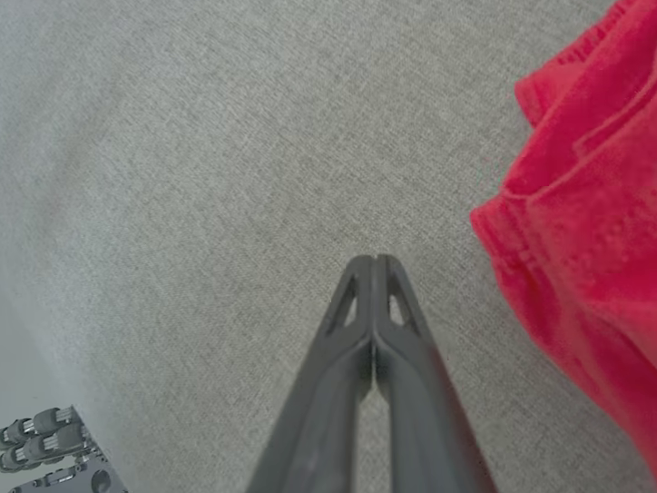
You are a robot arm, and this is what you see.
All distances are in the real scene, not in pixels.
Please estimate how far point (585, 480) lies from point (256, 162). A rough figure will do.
14 centimetres.

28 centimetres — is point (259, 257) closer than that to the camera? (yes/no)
Yes.

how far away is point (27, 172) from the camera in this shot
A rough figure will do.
24 centimetres.

